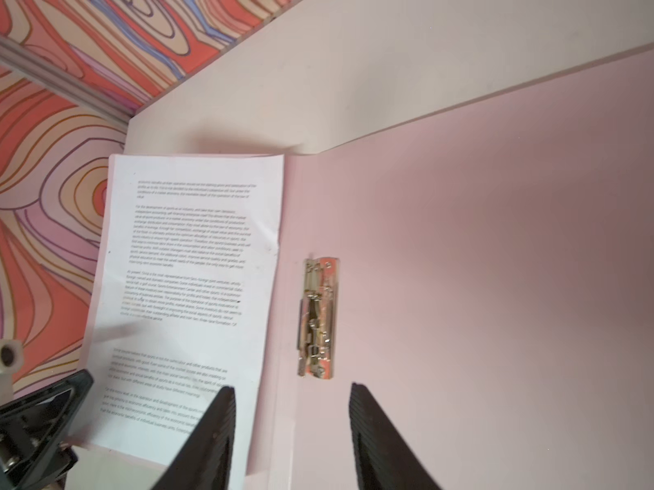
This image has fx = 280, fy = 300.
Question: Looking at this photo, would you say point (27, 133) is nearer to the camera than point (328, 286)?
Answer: No.

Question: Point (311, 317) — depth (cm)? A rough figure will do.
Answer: 26 centimetres.

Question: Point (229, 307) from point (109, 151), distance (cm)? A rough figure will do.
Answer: 55 centimetres.

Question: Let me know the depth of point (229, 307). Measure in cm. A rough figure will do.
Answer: 29 centimetres.

